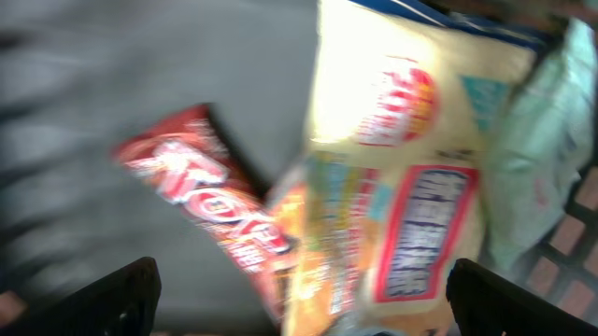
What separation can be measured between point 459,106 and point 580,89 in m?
0.06

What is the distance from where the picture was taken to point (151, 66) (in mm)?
160

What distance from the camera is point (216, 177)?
0.541ft

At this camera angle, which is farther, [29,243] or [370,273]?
[29,243]

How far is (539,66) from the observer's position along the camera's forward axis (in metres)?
0.14

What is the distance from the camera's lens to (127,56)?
6.19 inches

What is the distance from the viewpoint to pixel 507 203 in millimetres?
158

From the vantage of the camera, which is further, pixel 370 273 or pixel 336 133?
pixel 370 273

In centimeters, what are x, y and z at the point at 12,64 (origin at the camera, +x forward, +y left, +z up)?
(15.4, 14.8, 5.3)

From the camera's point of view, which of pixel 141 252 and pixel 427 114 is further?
pixel 141 252

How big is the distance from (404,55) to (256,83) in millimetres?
79

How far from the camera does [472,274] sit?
83 millimetres

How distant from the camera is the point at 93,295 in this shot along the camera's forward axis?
6.8 cm

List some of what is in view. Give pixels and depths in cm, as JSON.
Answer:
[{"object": "red bar wrapper", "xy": [220, 205], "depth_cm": 17.4}, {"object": "yellow-orange snack packet", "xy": [410, 224], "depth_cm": 16.1}, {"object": "pale green packet", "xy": [548, 140], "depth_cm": 14.2}]

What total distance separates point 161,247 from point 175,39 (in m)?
0.13

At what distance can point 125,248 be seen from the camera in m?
0.20

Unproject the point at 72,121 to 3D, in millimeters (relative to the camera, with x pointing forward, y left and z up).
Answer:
(168, 128, 26)

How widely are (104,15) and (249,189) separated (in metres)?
0.12
